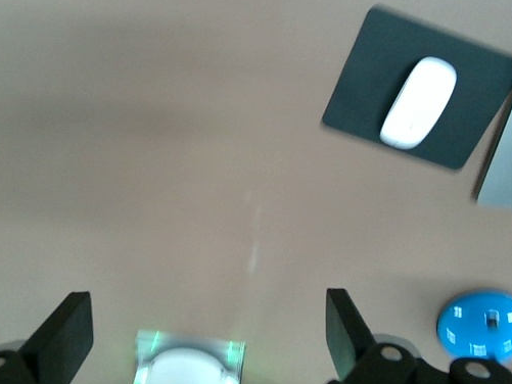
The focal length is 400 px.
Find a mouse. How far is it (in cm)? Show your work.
Pixel: (424, 94)
Edges: (398, 92), (439, 116)
Size in pixels = √((439 - 398)² + (116 - 92)²) = 48 px
Actual size ≈ 5.9 cm
Distance from the camera = focal length × actual size / size in pixels = 400 × 5.9 / 48 = 49.2 cm
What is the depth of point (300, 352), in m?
0.700
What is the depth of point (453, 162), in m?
0.539
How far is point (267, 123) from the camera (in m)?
0.530
